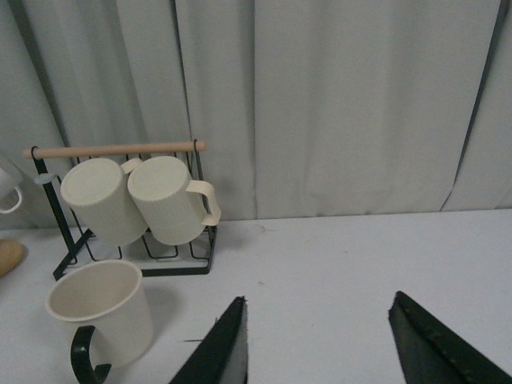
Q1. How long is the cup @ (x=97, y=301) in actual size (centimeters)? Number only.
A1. 11.7

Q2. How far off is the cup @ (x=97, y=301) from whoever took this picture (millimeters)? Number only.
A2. 417

